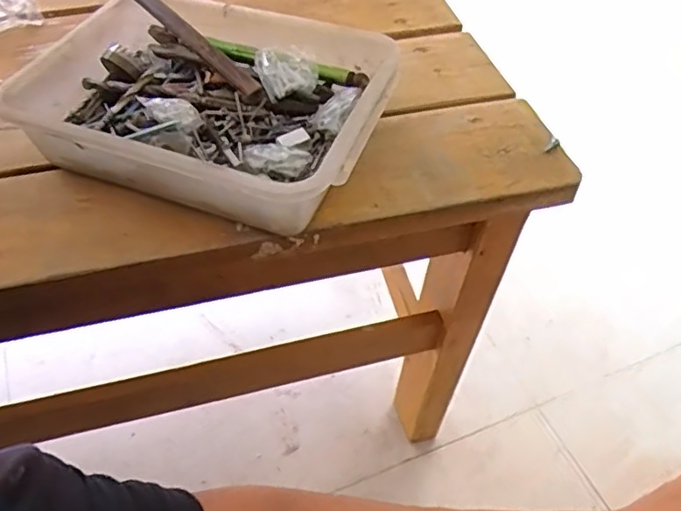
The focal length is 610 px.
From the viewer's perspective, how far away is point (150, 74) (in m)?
0.408

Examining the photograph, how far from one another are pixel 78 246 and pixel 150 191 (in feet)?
0.183

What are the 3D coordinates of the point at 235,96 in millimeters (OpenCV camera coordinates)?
(-70, -107, 403)

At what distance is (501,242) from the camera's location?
0.449 metres

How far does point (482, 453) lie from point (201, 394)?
35.6 cm

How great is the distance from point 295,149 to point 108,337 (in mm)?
501

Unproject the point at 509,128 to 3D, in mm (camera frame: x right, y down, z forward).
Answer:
(118, -89, 433)

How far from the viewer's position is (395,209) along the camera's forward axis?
1.261 feet

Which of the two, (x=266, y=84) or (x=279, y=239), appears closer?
(x=279, y=239)

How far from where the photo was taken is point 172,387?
19.87 inches

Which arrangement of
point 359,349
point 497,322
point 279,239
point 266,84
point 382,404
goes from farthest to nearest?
point 497,322
point 382,404
point 359,349
point 266,84
point 279,239

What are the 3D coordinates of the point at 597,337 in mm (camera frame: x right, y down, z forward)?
(335, 107, 826)

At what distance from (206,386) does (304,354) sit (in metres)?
0.087

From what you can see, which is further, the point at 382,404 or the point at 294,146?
the point at 382,404

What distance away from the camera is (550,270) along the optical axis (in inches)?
34.39

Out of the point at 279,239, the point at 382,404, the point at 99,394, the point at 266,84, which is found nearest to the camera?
the point at 279,239

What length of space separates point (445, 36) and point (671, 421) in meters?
0.538

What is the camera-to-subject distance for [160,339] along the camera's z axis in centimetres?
80.1

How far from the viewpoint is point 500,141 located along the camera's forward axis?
1.393 ft

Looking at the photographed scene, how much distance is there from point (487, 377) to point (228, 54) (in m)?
0.526

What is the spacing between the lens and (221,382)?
0.519 metres

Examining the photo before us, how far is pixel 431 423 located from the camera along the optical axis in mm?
680

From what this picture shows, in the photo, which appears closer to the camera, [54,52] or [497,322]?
[54,52]
